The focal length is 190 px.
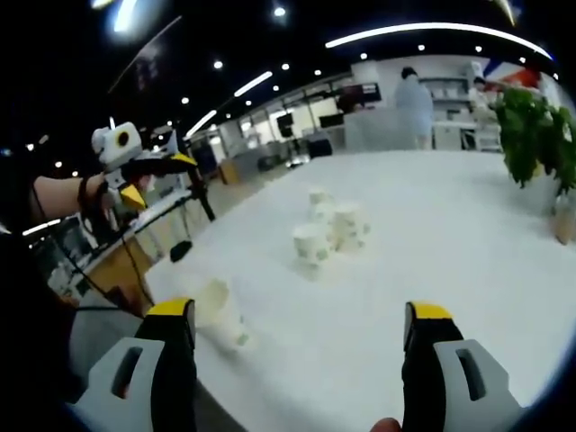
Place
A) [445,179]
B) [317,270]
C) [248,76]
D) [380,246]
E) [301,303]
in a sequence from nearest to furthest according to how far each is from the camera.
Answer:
[301,303]
[317,270]
[380,246]
[445,179]
[248,76]

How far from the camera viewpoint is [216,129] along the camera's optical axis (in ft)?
16.041

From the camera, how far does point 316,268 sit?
0.291 meters

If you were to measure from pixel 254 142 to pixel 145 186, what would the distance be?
5514 millimetres

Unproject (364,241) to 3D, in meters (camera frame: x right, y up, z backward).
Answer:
(0.117, -0.039, -0.319)

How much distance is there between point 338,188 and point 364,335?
51.2cm

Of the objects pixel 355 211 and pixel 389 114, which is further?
pixel 389 114

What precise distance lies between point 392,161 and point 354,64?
16.151ft

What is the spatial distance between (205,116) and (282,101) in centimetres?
233.1

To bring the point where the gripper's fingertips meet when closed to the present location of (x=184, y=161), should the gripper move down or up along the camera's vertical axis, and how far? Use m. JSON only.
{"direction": "up", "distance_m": 0.151}

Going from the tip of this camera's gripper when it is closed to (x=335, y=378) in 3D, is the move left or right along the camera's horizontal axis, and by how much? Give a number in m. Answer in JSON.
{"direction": "right", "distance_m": 0.029}

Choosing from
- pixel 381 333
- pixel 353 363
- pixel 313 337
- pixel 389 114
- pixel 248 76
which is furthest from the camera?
pixel 248 76

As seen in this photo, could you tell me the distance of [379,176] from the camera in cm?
63.4

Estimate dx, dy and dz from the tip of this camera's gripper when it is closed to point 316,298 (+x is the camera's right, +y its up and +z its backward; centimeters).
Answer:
(1.6, -6.2, -13.8)

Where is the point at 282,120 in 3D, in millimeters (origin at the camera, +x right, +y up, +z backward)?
(-404, 2571, -4471)

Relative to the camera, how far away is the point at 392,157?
0.826m

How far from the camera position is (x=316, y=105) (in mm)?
4760

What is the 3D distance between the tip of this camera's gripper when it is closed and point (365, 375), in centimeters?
12.6

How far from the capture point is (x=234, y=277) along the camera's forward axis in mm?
364

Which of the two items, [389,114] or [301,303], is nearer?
[301,303]

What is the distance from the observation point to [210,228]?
2.172 feet

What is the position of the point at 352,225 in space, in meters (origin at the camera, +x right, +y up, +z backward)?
(0.089, -0.010, -0.303)

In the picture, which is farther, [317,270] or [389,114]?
[389,114]

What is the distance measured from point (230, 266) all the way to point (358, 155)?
3.155ft

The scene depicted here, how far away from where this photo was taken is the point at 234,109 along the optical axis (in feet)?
15.845

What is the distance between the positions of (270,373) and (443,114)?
5.127 meters

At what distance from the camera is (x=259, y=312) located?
26.6 cm
